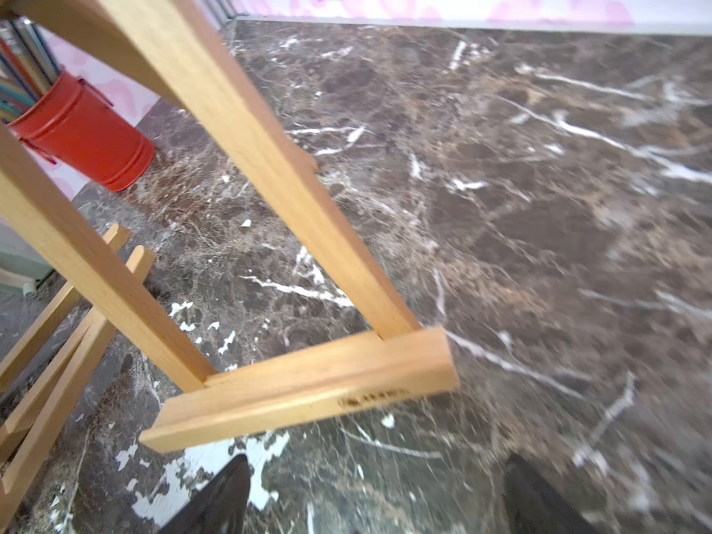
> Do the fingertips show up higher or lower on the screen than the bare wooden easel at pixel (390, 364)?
lower
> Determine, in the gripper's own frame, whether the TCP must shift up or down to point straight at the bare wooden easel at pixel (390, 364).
down
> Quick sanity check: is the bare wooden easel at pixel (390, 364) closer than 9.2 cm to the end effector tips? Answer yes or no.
yes
